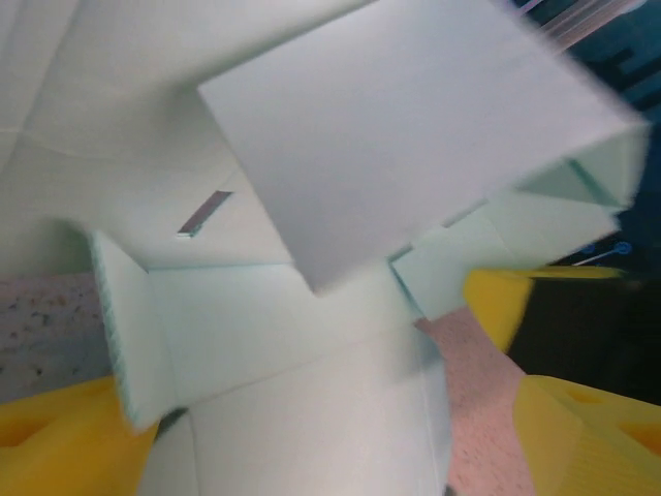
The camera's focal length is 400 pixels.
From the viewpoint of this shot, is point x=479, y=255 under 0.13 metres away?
no
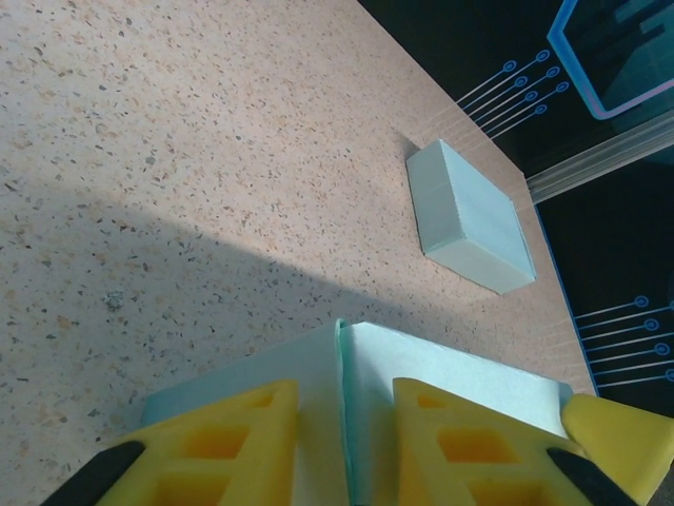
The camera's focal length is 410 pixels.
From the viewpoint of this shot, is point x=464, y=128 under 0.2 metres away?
no
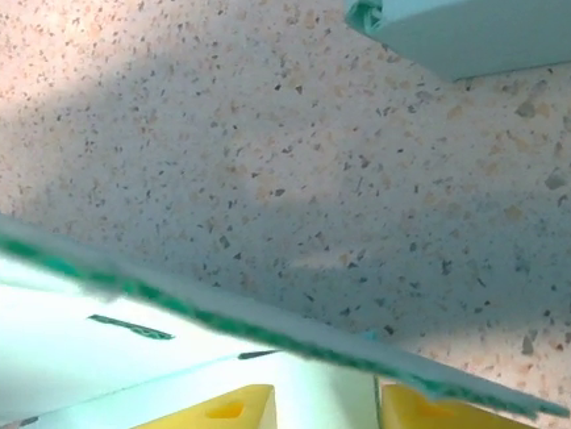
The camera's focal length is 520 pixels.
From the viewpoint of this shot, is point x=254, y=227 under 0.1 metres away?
no
